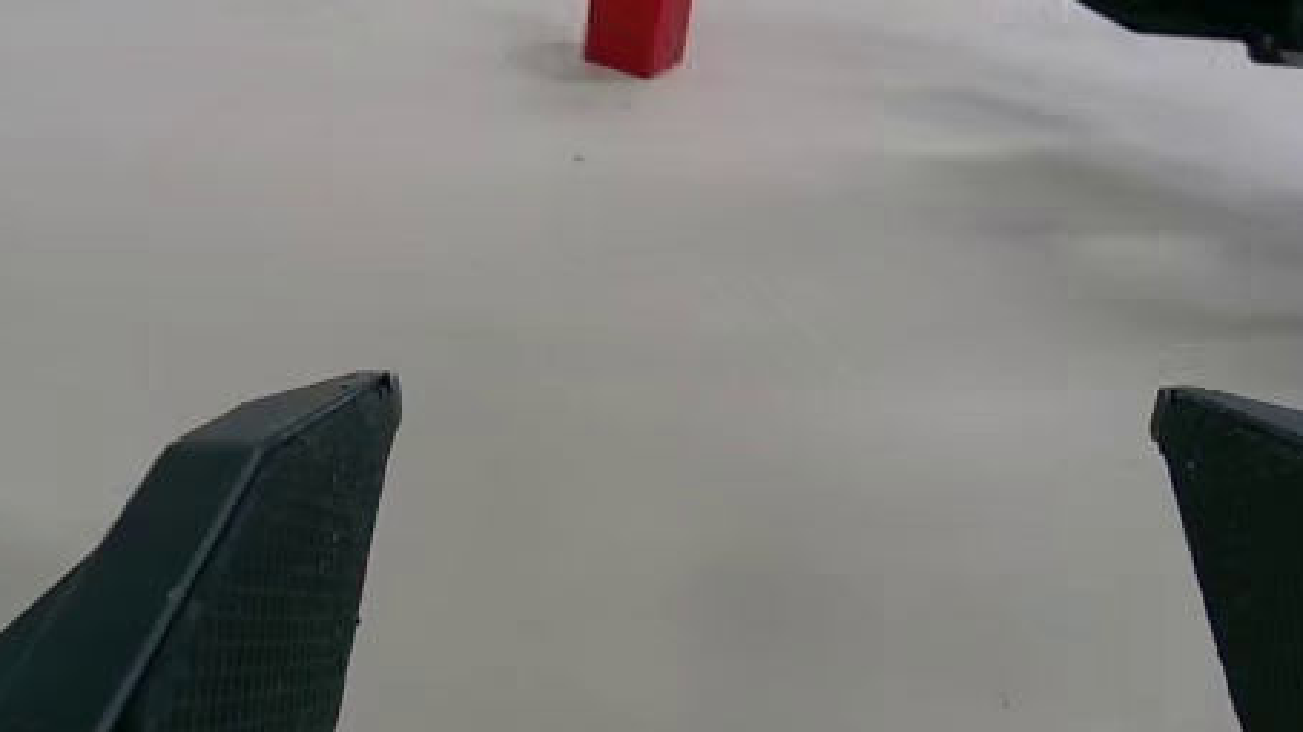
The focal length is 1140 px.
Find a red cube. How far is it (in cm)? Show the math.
Position in the image: (638, 15)
Edge pixels: (593, 7), (689, 19)
Size in pixels = √((689 - 593)² + (19 - 7)²) = 97 px
Actual size ≈ 3.9 cm
Distance = focal length · actual size / size in pixels = 1140 · 3.9 / 97 = 45.8 cm
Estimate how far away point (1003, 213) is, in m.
0.397
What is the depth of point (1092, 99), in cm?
48.4
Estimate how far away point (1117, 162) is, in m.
0.437
